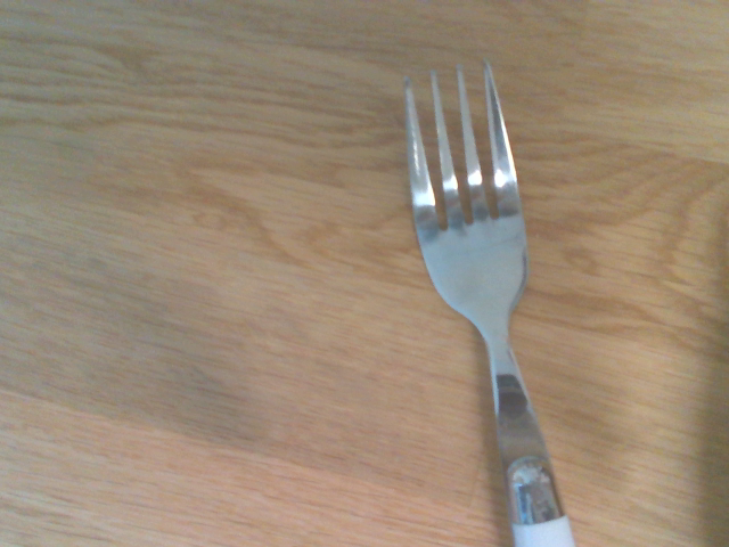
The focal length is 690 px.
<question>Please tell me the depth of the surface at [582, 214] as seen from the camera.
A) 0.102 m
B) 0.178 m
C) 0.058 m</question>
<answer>B) 0.178 m</answer>
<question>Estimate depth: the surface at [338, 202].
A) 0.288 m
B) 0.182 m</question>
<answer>B) 0.182 m</answer>
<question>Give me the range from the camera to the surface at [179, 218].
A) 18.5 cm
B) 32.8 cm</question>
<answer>A) 18.5 cm</answer>
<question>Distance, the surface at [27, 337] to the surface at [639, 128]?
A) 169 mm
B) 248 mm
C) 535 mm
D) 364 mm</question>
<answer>A) 169 mm</answer>
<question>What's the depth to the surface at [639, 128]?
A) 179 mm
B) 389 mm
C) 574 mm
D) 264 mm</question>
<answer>A) 179 mm</answer>
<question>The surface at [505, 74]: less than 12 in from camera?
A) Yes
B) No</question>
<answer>A) Yes</answer>
